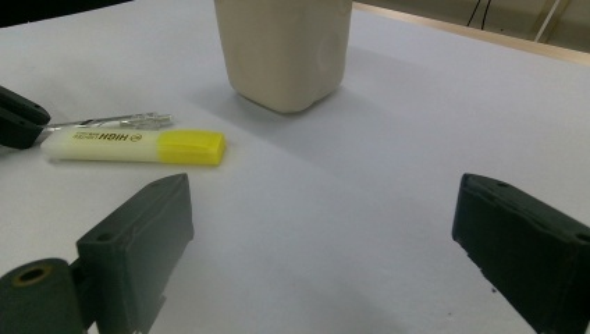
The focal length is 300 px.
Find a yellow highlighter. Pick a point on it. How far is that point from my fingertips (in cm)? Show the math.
Where the fingertips would meet: pixel (318, 184), depth ~ 11.2 cm
Yellow highlighter: pixel (173, 146), depth ~ 19.3 cm
Ahead = object depth - fingertip depth = 19.3 - 11.2 = 8.1 cm
Right of the fingertips ~ -8.6 cm
Down from the fingertips ~ -1.9 cm
Distance = sqrt(ahead**2 + right**2 + down**2) = sqrt(8.1**2 + (-8.6)**2 + (-1.9)**2) = 12.0 cm
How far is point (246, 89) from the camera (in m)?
0.240
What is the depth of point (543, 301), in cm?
6.6
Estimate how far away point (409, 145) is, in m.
0.210
